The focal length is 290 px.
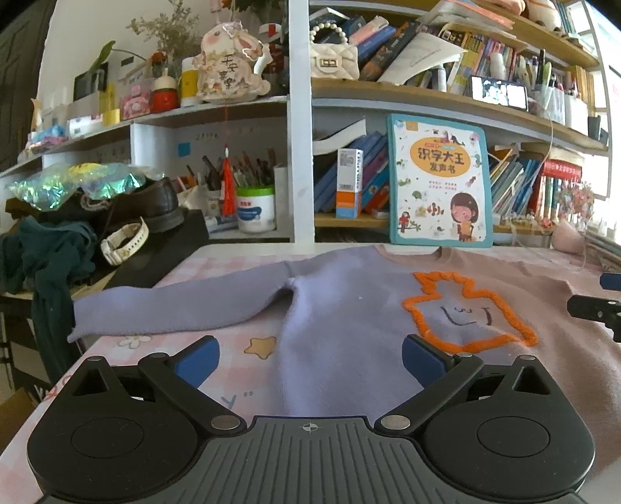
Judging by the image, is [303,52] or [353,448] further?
[303,52]

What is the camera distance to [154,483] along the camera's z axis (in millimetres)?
36

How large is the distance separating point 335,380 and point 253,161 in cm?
69.5

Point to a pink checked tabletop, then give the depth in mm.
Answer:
(128, 345), 248 mm

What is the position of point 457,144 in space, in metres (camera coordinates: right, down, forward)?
(0.326, -0.276, 0.548)

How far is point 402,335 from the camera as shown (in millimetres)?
259

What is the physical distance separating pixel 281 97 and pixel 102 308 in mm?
514

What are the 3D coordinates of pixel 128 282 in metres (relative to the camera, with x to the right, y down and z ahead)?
(-0.255, 0.022, 0.346)

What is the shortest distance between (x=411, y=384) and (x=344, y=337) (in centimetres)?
8.1

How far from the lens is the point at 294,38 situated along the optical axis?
1.425 feet

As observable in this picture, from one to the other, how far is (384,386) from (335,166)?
0.50 meters

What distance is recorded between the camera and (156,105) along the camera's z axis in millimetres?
525

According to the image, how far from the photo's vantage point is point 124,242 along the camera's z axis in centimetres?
42.7

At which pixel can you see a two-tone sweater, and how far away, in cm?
(349, 330), 27.3 cm

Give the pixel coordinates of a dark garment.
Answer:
(50, 255)

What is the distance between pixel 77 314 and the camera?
10.86 inches

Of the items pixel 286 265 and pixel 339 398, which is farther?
pixel 286 265

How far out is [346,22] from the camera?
1.509 ft

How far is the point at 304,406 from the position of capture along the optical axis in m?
0.18

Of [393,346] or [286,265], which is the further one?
[286,265]
